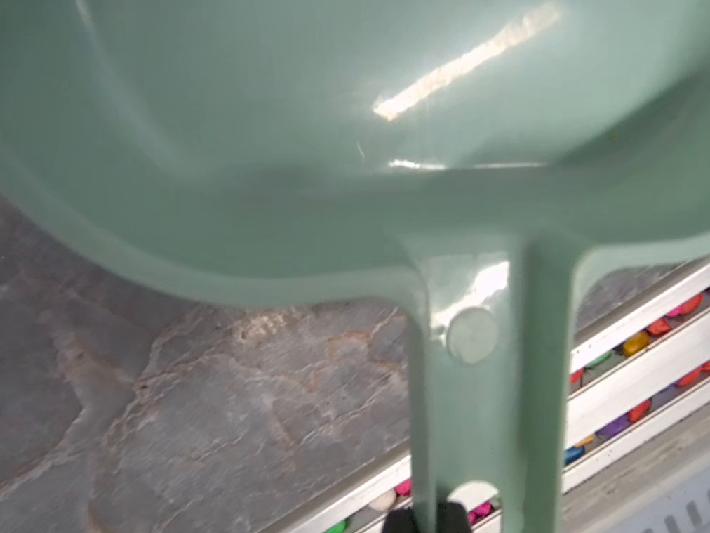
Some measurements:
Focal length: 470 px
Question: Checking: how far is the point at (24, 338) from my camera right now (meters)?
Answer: roughly 0.139 m

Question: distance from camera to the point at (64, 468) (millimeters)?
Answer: roughly 155 mm

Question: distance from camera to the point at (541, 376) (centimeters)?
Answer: roughly 8.1 cm

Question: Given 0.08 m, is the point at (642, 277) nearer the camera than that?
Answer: no

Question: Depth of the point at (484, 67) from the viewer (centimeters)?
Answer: roughly 8.4 cm

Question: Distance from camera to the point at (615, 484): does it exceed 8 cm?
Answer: yes

